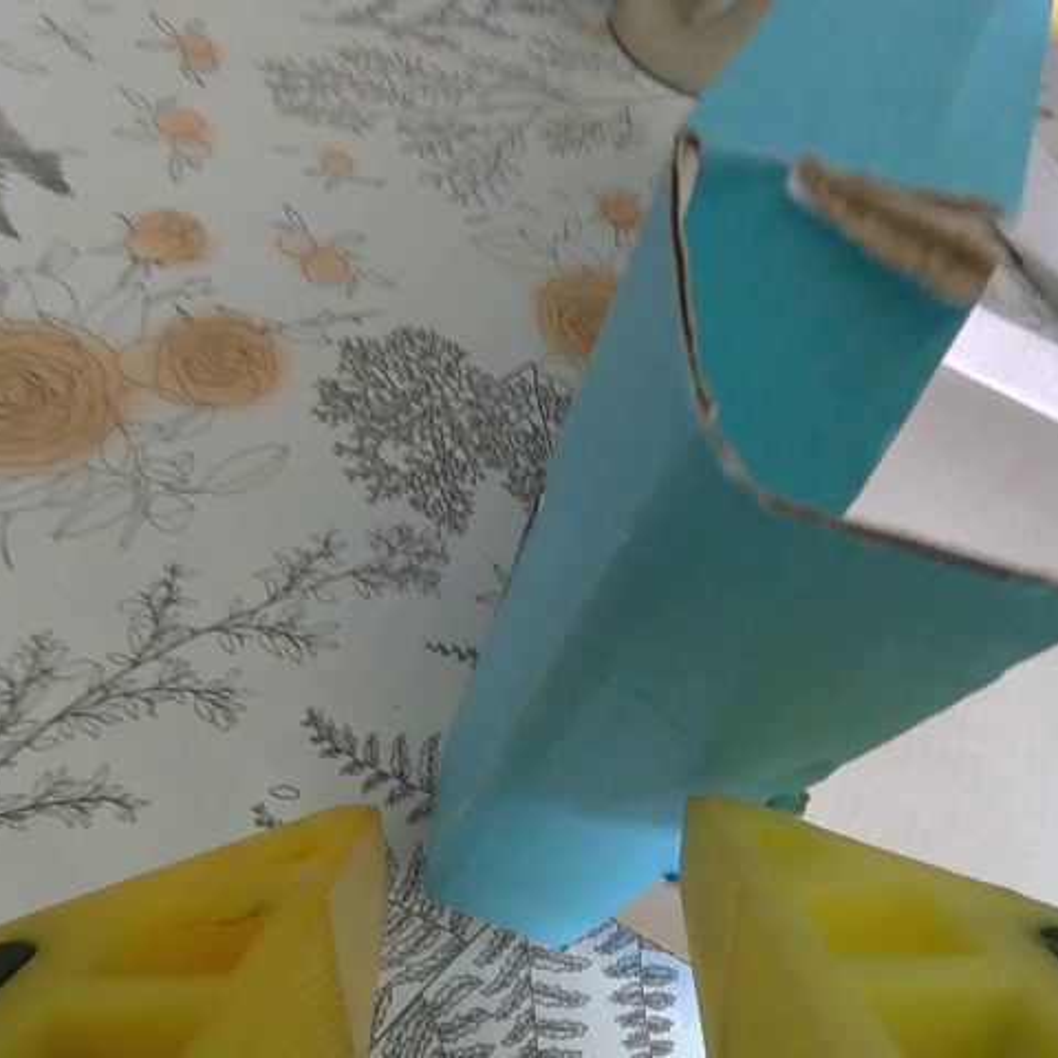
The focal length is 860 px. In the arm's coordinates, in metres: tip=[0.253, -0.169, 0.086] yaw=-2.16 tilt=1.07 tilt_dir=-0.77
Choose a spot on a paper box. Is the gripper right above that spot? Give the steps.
Paper box: at (688, 554)
Spot straight below the gripper: (410, 943)
Gap right in the image ≈ -0.001 m
Gap up in the image ≈ 0.011 m
Image right, in the arm's axes = (cos(yaw), sin(yaw)) = (cos(-2.16), sin(-2.16)) = (-0.556, -0.831)
Image up, in the arm's axes = (-sin(yaw), cos(yaw)) = (0.831, -0.556)
Move = gap right × image right + gap up × image up = -0.001 × (-0.556, -0.831) + 0.011 × (0.831, -0.556) = (0.010, -0.005) m
Goal = tip + move = (0.253, -0.169) + (0.010, -0.005) = (0.263, -0.174) m
Distance to move = √(0.010² + (-0.005)²) = 0.011 m
Lined up (within 0.02 m)? 0.011 < 0.02, so yes
